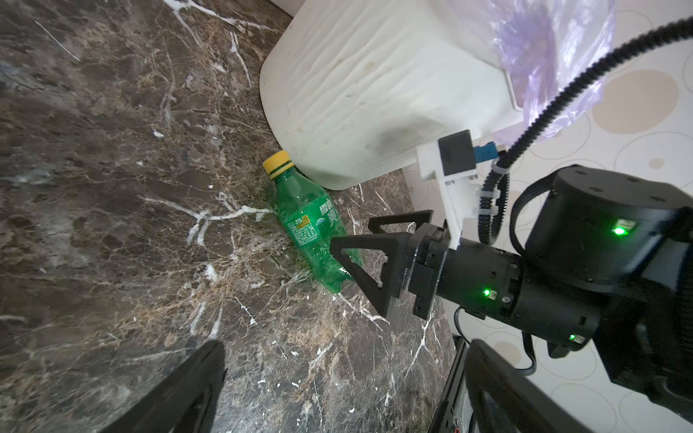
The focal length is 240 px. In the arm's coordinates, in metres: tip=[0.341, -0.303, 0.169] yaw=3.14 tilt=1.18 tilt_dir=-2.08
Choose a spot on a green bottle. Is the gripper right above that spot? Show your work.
Green bottle: pixel (309, 217)
Where the gripper would land: (183, 354)
Gap right in the picture ≈ 0.070 m
Gap up in the picture ≈ 0.118 m
Picture right, in the arm's axes = (cos(yaw), sin(yaw)) = (cos(3.14), sin(3.14)) = (-1.000, 0.002)
Picture up, in the arm's axes = (-sin(yaw), cos(yaw)) = (-0.002, -1.000)
Move = gap right × picture right + gap up × picture up = 0.070 × (-1.000, 0.002) + 0.118 × (-0.002, -1.000) = (-0.070, -0.118) m
Target = tip + move = (0.341, -0.303) + (-0.070, -0.118) = (0.271, -0.421) m
Distance to move = √((-0.070)² + (-0.118)²) = 0.137 m
Lined up (within 0.02 m)? 0.137 ≥ 0.02, so no
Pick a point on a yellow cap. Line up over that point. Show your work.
Yellow cap: pixel (275, 164)
Where the gripper would land: (183, 354)
Gap right in the picture ≈ 0.029 m
Gap up in the picture ≈ 0.164 m
Picture right, in the arm's axes = (cos(yaw), sin(yaw)) = (cos(3.14), sin(3.14)) = (-1.000, 0.002)
Picture up, in the arm's axes = (-sin(yaw), cos(yaw)) = (-0.002, -1.000)
Move = gap right × picture right + gap up × picture up = 0.029 × (-1.000, 0.002) + 0.164 × (-0.002, -1.000) = (-0.029, -0.164) m
Target = tip + move = (0.341, -0.303) + (-0.029, -0.164) = (0.312, -0.467) m
Distance to move = √((-0.029)² + (-0.164)²) = 0.167 m
Lined up to begin with (within 0.02 m)? 0.167 ≥ 0.02, so no
